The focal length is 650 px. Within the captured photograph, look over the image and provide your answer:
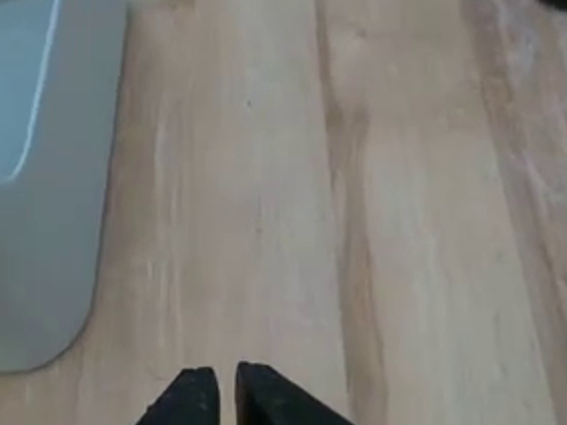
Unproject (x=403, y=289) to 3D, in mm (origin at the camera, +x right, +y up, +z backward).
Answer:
(32, -22, -189)

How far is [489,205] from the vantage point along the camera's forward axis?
198 mm

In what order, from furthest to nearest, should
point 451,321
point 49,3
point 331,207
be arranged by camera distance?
1. point 49,3
2. point 331,207
3. point 451,321

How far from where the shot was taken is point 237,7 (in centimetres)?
26.3

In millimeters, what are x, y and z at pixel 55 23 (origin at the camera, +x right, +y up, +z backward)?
(-68, 57, -190)

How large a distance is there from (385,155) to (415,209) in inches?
0.85

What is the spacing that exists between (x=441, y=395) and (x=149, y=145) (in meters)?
0.131

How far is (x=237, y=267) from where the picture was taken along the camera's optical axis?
20.3cm

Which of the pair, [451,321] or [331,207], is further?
[331,207]

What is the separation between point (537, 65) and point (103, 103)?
14.0 cm

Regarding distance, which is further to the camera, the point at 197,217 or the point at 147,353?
the point at 197,217

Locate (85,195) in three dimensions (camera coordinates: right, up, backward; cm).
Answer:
(-6.4, 0.6, -20.4)

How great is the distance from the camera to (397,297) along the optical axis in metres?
0.188

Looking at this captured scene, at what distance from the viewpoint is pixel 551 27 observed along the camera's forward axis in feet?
0.740

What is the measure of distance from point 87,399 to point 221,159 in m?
0.092

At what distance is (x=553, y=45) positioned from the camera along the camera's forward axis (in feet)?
0.727

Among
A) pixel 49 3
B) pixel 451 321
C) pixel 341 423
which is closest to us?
pixel 341 423

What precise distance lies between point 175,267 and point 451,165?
8.9 centimetres

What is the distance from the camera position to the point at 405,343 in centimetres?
18.1

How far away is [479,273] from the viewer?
7.39 inches

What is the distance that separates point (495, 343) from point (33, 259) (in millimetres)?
124

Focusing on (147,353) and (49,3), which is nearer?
(147,353)

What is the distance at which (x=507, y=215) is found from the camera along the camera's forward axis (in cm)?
19.5
